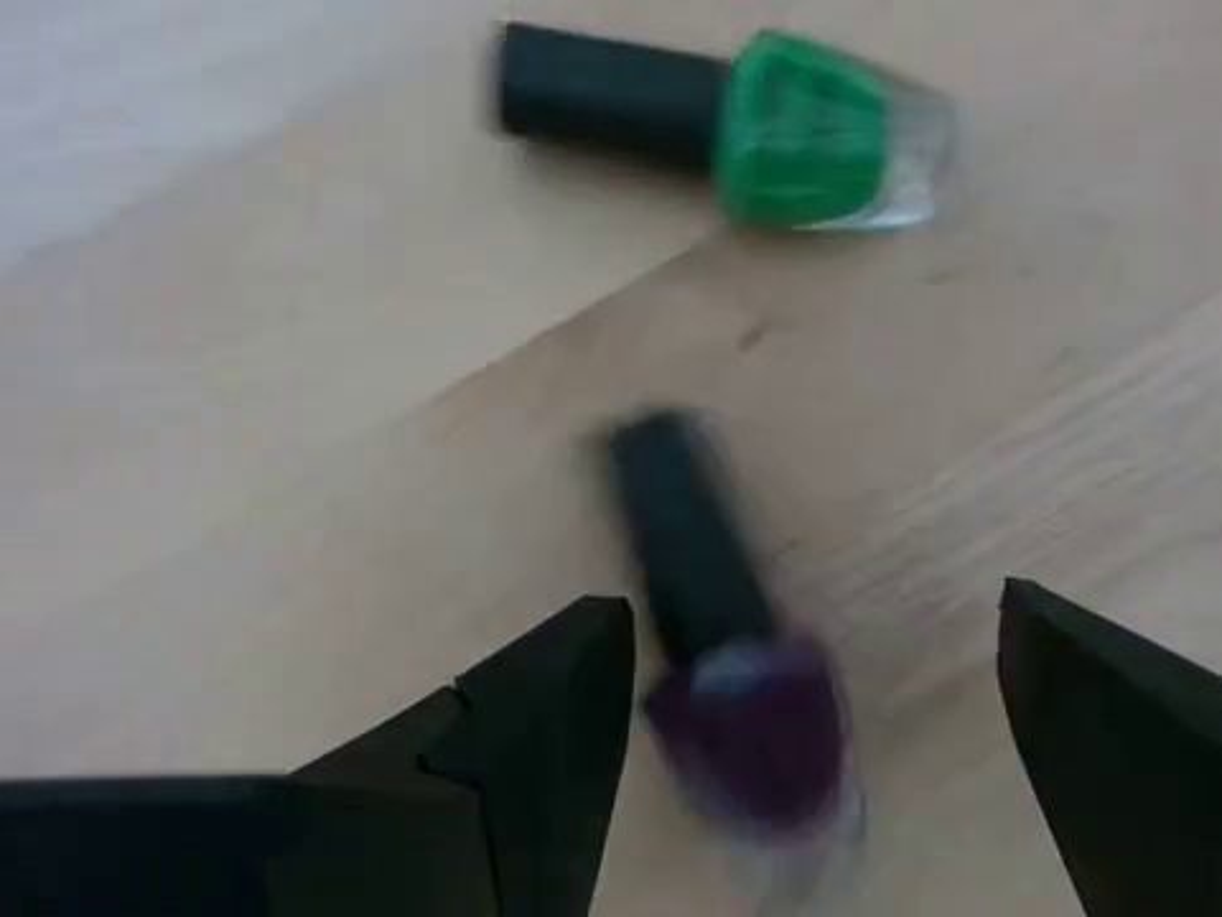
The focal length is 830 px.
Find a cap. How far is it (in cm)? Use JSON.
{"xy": [619, 98], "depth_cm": 10.7}
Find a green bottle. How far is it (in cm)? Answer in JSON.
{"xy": [813, 131], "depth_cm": 10.6}
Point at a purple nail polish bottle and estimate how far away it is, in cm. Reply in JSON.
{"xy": [744, 701], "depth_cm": 10.2}
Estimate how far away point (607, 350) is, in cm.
11.6
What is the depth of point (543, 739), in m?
0.070
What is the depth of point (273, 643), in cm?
11.1
